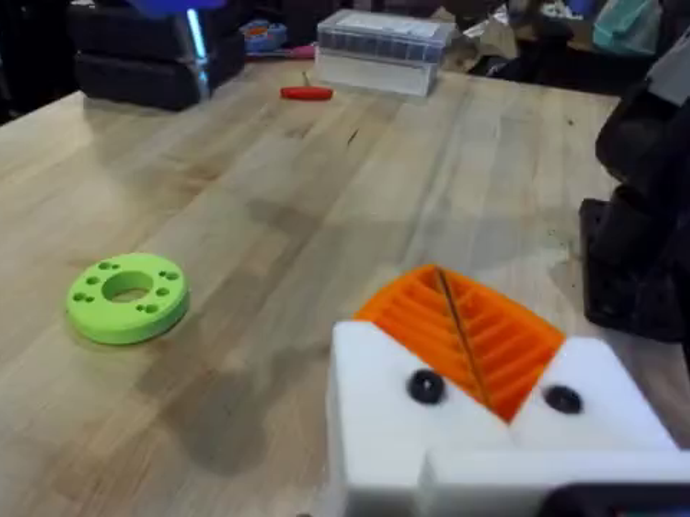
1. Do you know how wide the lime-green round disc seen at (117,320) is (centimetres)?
8.5 cm
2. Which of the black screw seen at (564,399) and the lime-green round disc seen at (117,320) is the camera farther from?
the lime-green round disc
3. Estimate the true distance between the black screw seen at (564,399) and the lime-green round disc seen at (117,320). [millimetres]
325 mm
